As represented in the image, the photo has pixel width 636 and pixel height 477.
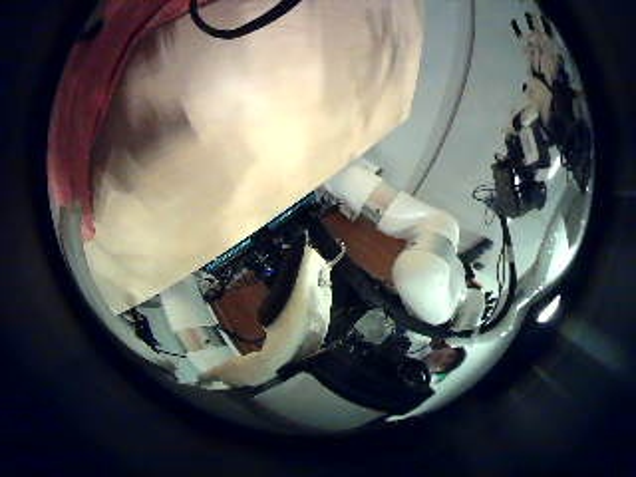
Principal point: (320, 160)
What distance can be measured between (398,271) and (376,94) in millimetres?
322

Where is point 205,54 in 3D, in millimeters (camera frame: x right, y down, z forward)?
(-88, -82, 80)

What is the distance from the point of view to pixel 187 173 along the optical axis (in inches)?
4.41

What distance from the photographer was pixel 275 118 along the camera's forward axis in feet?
0.510

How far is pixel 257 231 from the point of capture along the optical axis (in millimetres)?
299

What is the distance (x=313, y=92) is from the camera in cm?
17.2

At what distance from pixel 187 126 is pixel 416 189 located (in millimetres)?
1471

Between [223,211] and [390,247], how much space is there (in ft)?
5.184

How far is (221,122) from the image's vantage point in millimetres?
117

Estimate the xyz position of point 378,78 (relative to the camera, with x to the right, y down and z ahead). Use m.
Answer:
(0.110, -0.156, 0.252)

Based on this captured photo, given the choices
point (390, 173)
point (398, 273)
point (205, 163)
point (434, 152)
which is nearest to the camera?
point (205, 163)

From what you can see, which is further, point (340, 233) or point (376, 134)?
point (340, 233)

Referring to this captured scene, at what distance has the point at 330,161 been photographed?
0.899 ft

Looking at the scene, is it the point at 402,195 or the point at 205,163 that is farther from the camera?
the point at 402,195

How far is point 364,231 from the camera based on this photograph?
141.8 centimetres

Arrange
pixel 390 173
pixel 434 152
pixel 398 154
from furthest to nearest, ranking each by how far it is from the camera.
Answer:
pixel 390 173 > pixel 398 154 > pixel 434 152

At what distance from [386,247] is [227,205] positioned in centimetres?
156.2

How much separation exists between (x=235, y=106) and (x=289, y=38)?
8.3cm

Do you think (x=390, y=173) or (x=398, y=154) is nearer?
(x=398, y=154)

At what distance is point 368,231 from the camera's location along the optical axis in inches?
55.65

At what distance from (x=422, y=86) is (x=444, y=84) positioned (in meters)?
0.135

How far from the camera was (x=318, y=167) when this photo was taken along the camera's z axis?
0.256m

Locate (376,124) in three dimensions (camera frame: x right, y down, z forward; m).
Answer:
(0.132, -0.086, 0.335)
